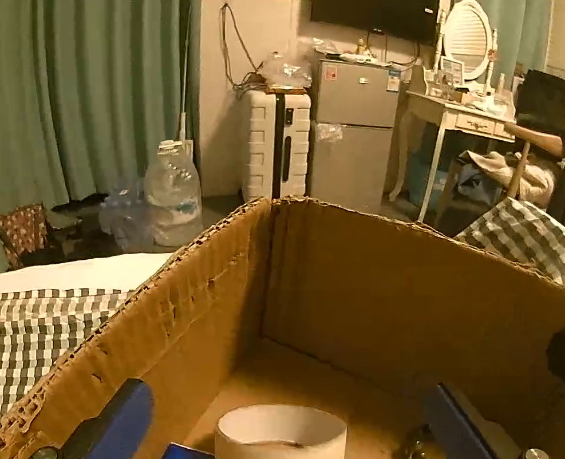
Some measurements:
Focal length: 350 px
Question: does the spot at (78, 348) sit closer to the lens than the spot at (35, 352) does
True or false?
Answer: true

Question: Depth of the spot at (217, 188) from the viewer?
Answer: around 2.00 m

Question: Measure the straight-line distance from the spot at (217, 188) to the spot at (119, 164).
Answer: around 0.60 m

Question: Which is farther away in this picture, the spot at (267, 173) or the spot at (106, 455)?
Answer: the spot at (267, 173)

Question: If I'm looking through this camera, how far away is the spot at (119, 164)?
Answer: around 1.88 m

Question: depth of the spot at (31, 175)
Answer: around 1.57 m

